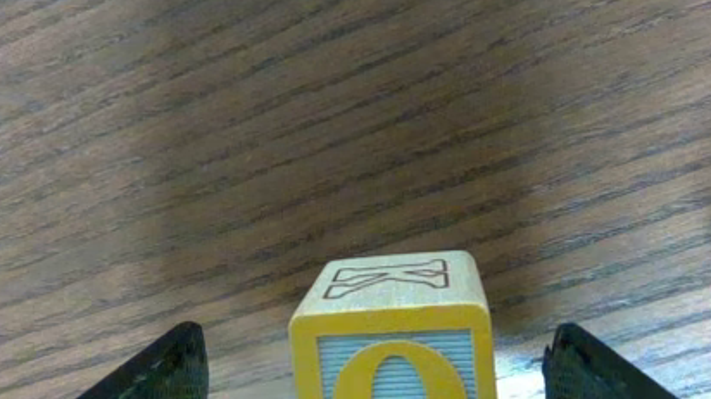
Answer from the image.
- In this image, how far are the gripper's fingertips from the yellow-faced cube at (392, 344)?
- Looks like 0.7 inches.
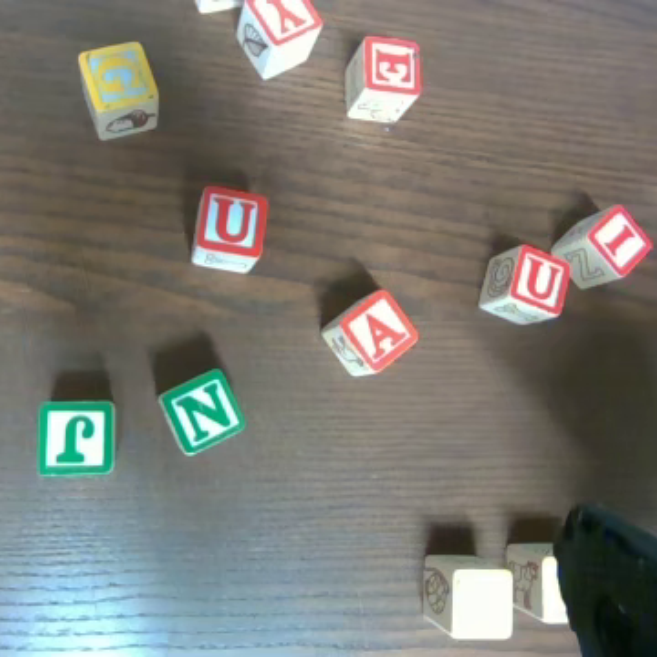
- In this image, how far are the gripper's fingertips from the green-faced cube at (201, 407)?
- Looks like 6.4 inches.
